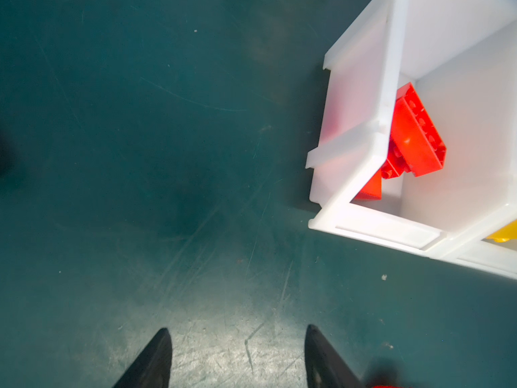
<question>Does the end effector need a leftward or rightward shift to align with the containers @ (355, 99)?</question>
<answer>right</answer>
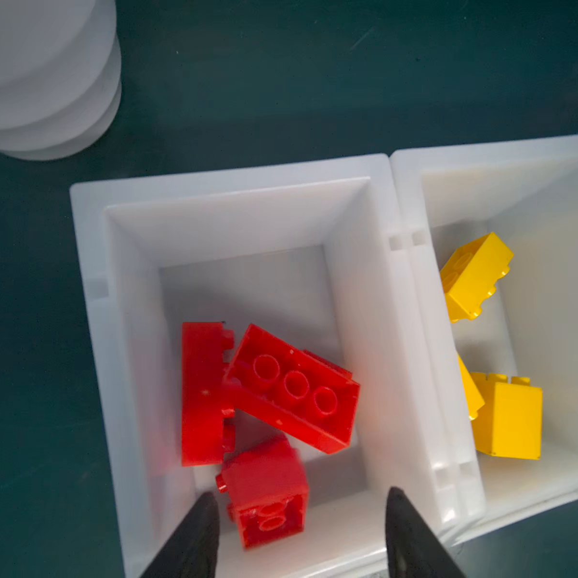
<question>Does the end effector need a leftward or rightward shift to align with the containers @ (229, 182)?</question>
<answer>left</answer>
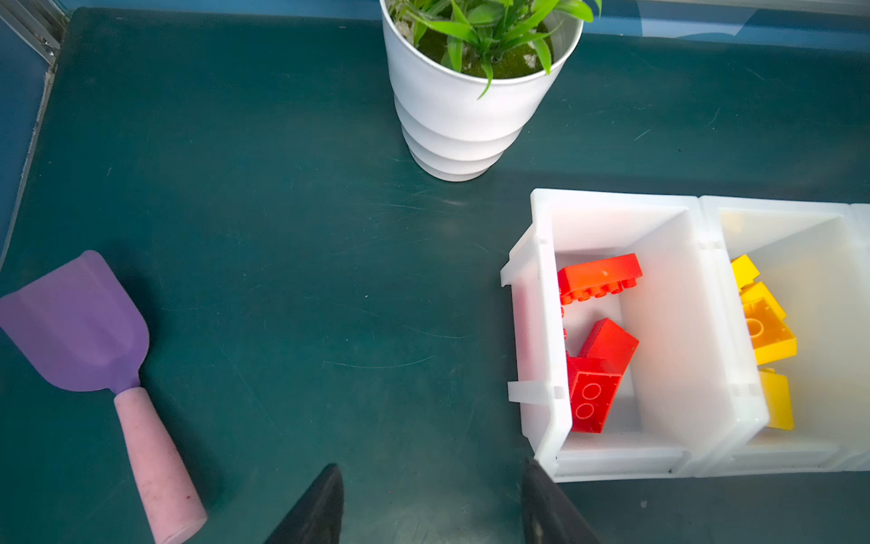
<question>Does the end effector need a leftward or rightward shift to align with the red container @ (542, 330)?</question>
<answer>right</answer>
